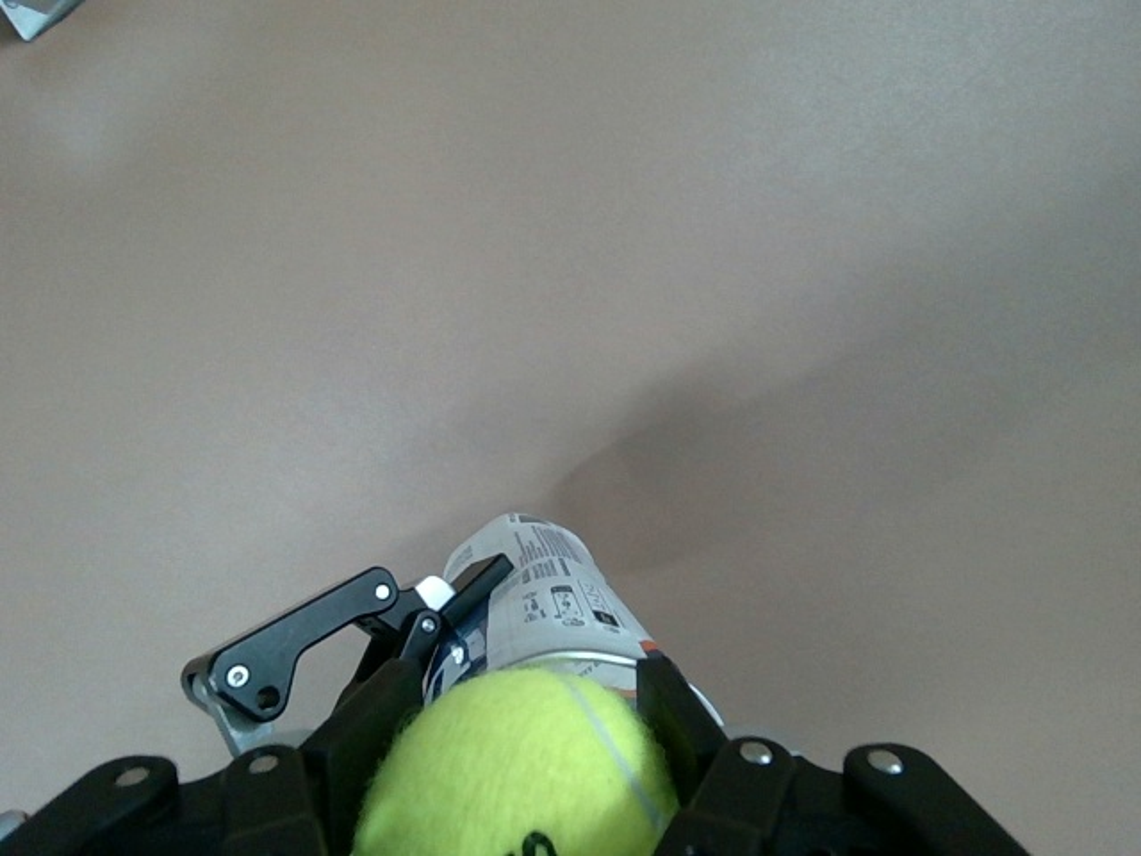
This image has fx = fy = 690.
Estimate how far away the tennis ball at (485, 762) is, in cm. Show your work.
True size ≈ 4.6 cm
Opposite edges: (384, 762), (664, 762)
Apparent size = 664 − 384 = 280 px
Distance from the camera = focal length × true size / apparent size = 690 × 4.6 / 280 = 11.3 cm
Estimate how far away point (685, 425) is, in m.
0.367
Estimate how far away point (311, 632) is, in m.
0.186
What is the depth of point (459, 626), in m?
0.211
